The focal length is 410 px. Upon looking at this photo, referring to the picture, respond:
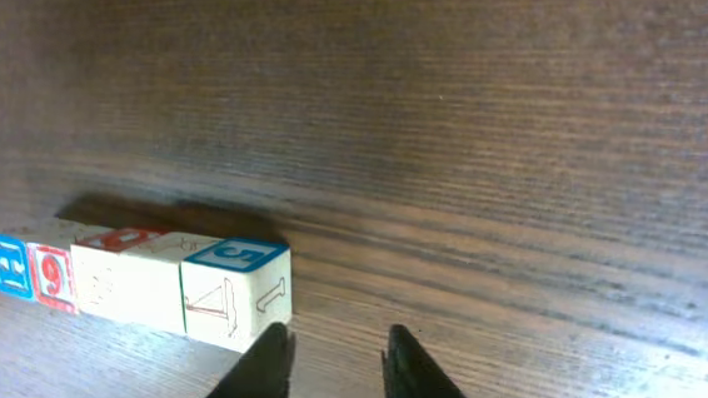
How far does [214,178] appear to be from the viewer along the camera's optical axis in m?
0.169

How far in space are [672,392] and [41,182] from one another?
11.24 inches

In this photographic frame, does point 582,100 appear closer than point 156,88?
Yes

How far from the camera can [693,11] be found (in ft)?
0.341

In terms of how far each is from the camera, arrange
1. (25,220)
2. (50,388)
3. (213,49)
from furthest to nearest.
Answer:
1. (50,388)
2. (25,220)
3. (213,49)

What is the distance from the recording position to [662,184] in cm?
11.3

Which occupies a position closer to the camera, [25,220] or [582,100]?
[582,100]

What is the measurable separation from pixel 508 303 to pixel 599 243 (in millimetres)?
33

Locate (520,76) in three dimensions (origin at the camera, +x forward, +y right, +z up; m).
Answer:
(0.120, 0.049, 0.036)

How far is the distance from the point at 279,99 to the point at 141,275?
85 millimetres

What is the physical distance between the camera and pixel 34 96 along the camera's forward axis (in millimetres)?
201

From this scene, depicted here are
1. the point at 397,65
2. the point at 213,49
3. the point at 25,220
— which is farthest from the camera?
the point at 25,220

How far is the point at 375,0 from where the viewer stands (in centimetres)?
13.1

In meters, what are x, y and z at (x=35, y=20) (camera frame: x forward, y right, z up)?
(0.190, -0.157, 0.088)

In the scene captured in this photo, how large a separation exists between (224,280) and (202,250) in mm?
23

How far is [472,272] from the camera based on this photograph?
137 mm

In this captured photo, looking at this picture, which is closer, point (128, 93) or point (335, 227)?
point (335, 227)

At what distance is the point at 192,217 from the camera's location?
6.98 inches

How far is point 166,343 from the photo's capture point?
0.654 feet

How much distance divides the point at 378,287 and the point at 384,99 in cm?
6.7

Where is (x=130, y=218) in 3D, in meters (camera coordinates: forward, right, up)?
(0.192, -0.109, -0.009)

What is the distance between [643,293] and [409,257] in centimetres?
6.9

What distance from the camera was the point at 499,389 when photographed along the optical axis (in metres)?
0.142
